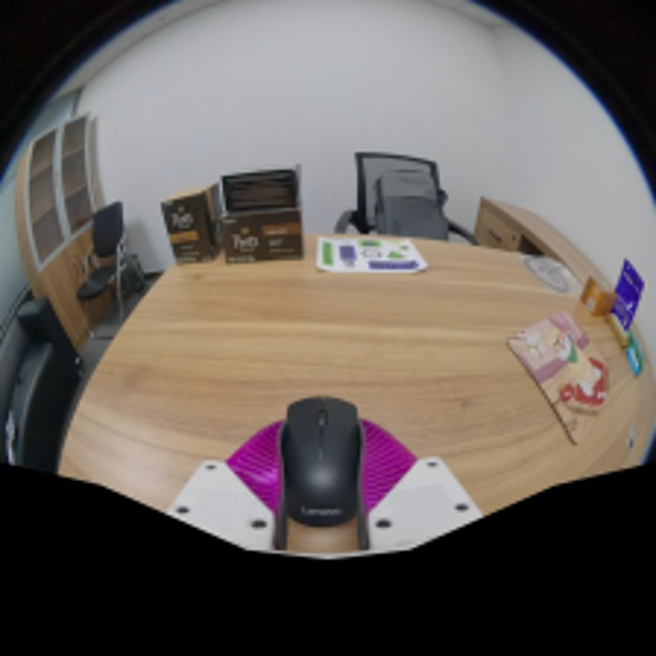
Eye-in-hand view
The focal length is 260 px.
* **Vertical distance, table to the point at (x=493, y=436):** 0.000 m
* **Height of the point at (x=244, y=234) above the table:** 0.058 m
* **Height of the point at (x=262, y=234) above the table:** 0.054 m
